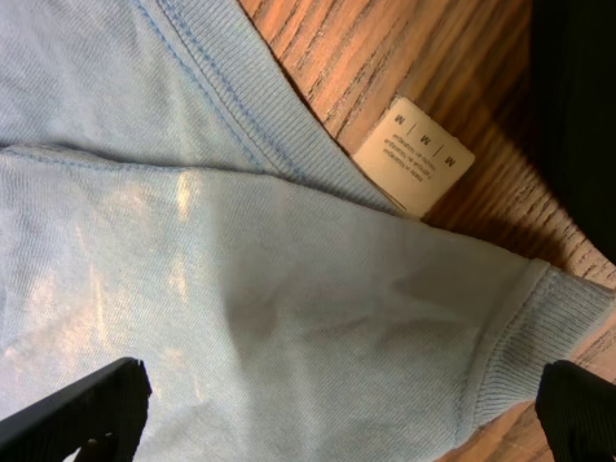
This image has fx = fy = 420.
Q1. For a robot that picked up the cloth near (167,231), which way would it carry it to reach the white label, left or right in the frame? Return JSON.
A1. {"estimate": "right"}

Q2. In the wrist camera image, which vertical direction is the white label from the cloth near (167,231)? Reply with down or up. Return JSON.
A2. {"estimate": "up"}

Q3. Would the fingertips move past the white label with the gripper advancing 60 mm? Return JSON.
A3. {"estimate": true}

